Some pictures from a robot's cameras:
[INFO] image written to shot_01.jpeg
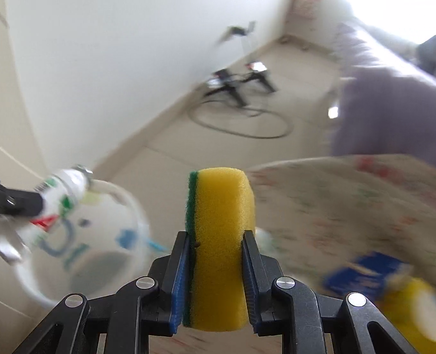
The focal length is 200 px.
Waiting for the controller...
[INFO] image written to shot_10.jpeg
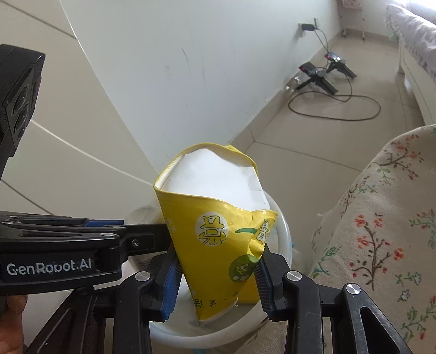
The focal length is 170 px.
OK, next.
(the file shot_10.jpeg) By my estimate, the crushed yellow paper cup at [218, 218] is 3 inches from the camera.
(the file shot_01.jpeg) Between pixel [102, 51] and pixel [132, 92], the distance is 8 inches.
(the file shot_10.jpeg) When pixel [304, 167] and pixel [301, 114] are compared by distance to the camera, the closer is pixel [304, 167].
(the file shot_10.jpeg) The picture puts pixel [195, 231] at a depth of 3 inches.
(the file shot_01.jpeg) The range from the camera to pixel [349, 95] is 10 inches.
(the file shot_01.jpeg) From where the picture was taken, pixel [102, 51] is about 16 inches away.
